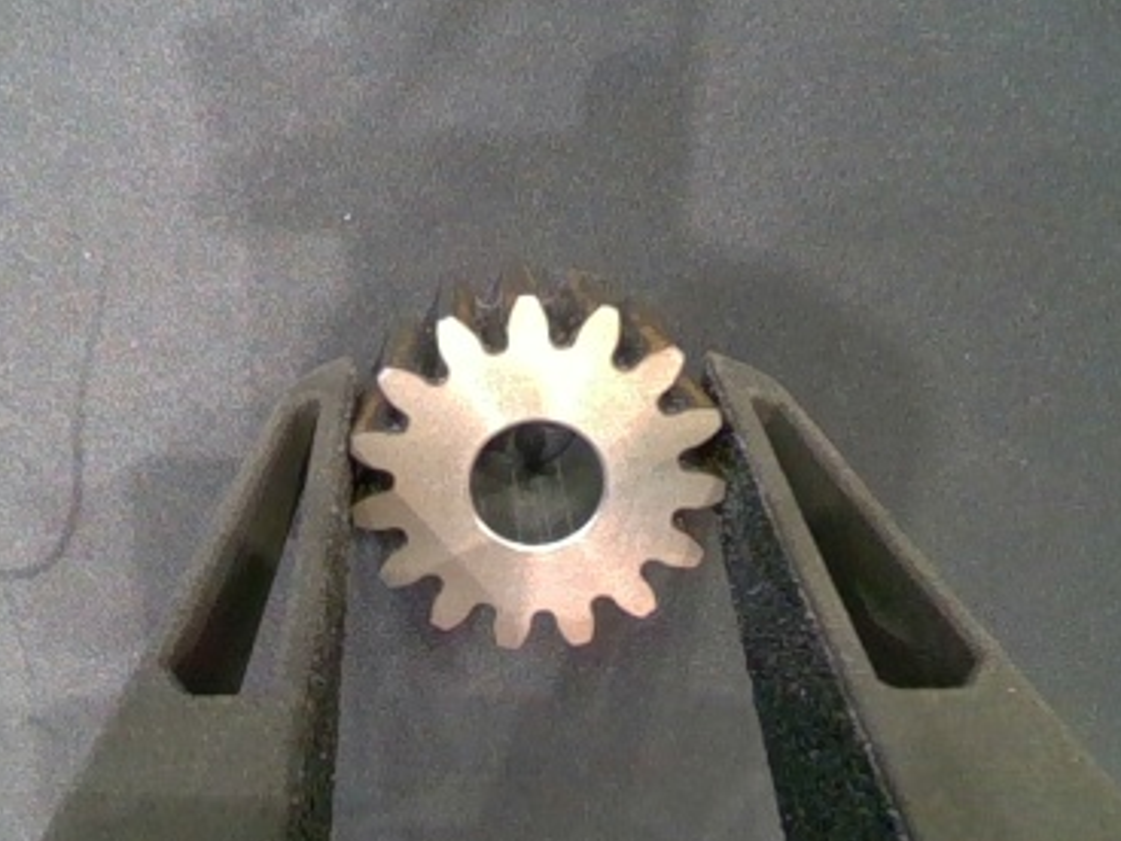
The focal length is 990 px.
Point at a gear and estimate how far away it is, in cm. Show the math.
Pixel: (546, 486)
Edges: (530, 289), (543, 609)
Size in the image = sqrt((543 - 530)**2 + (609 - 289)**2) = 320 px
Real size ~ 3.6 cm
Distance from the camera = focal length * real size / size in the image = 990 * 3.6 / 320 = 11.1 cm
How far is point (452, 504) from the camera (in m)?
0.108
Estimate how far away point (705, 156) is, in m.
0.122
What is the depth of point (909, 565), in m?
0.086
